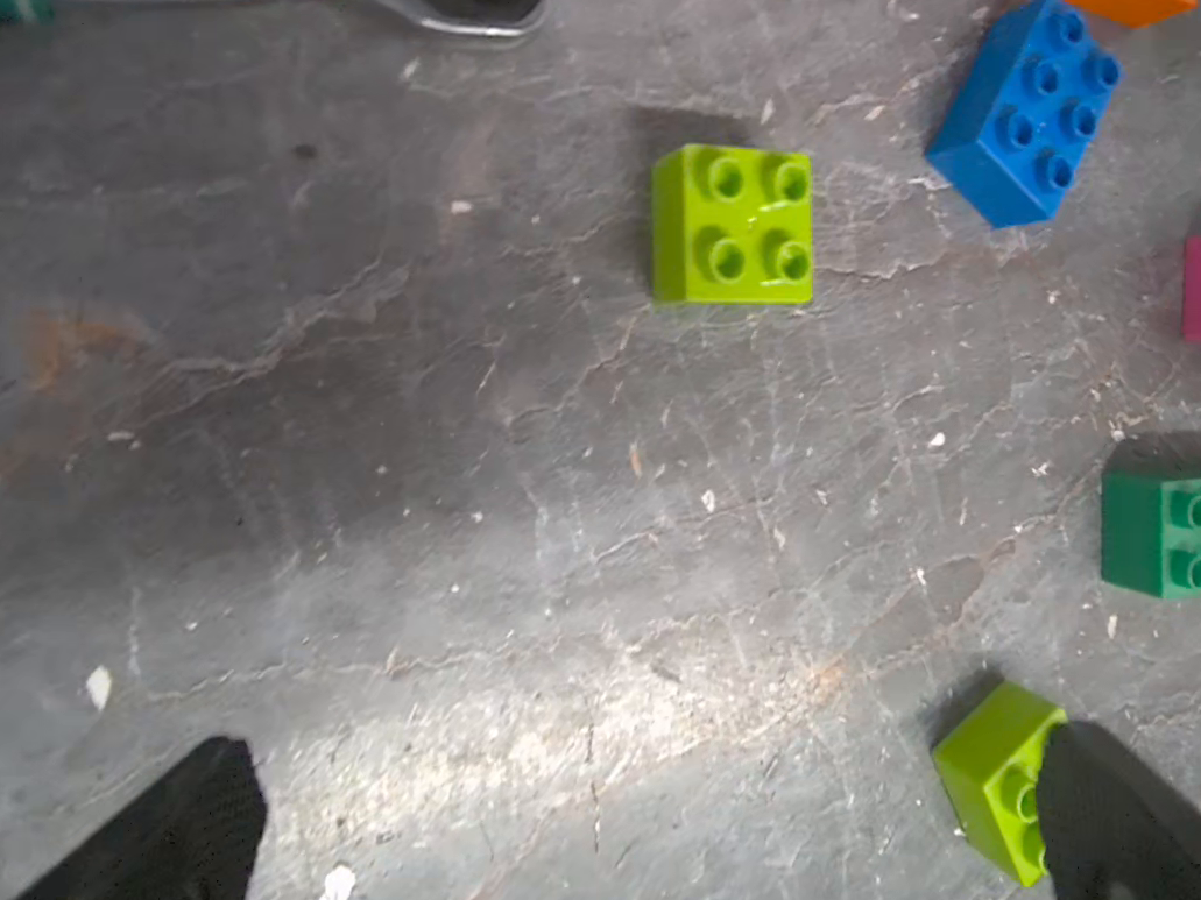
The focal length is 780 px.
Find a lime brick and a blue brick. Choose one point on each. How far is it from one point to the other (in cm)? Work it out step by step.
Lime brick: pixel (732, 198), depth ≈ 16.4 cm
Blue brick: pixel (1018, 129), depth ≈ 20.2 cm
Difference in the image plane ≈ 8.2 cm
Depth difference = 20.2 - 16.4 = 3.8 cm
Distance = √(difference in the image plane² + depth difference²) = √(8.2² + 3.8²) = 9.0 cm
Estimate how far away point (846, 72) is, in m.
0.20
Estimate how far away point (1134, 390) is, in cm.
24.5
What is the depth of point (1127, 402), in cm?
24.4
